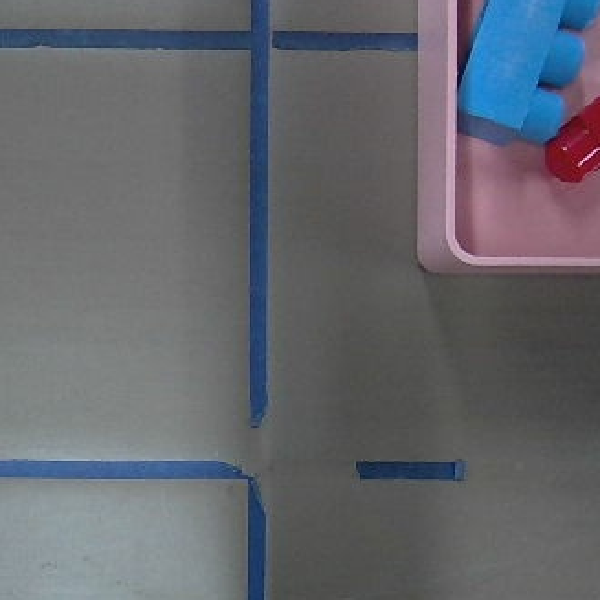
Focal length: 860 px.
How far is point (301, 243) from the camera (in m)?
0.472
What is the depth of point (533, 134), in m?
0.455
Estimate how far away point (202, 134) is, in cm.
46.7
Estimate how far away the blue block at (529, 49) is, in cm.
46.2
